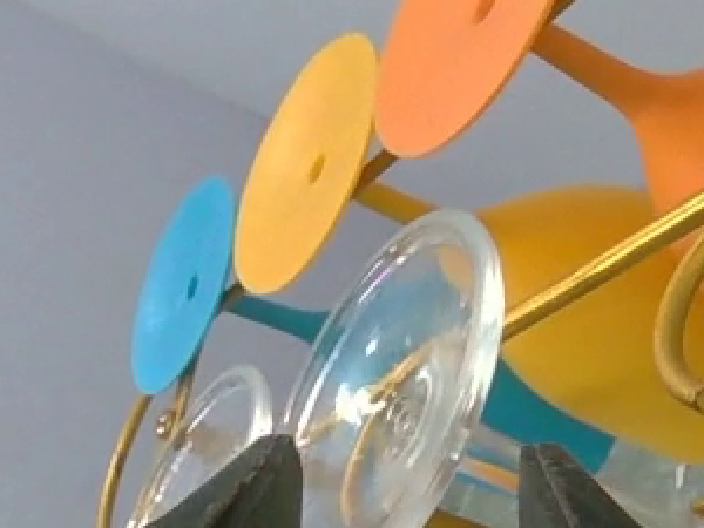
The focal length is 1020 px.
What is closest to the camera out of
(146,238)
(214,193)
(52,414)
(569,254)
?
(569,254)

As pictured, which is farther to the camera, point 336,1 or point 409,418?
point 336,1

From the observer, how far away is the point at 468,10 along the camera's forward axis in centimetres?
23.0

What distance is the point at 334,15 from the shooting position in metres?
0.674

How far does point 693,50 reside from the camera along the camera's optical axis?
57.6cm

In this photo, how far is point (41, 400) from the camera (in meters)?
0.716

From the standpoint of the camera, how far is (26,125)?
2.471 feet

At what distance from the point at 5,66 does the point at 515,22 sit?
2.044 feet

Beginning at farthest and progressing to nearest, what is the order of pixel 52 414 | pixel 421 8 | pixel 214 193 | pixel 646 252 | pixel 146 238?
pixel 146 238, pixel 52 414, pixel 214 193, pixel 421 8, pixel 646 252

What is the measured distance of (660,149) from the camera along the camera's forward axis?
9.63 inches

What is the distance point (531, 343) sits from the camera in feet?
0.991

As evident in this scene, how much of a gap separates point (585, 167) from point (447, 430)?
0.616 metres

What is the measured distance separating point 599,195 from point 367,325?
141 mm

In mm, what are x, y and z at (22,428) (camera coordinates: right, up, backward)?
(-222, -112, -706)

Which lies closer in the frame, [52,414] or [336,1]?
[336,1]

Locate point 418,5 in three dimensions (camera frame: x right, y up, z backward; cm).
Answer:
(1.7, 6.1, -24.9)

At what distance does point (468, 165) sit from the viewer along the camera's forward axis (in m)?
0.792

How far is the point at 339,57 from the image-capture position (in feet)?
0.926

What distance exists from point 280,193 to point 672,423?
0.140 m

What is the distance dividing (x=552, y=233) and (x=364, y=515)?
0.518 feet

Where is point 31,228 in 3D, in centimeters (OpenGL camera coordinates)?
(-22.1, 2.3, -73.8)

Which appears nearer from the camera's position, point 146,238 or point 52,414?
point 52,414

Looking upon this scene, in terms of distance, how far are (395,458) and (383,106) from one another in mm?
105
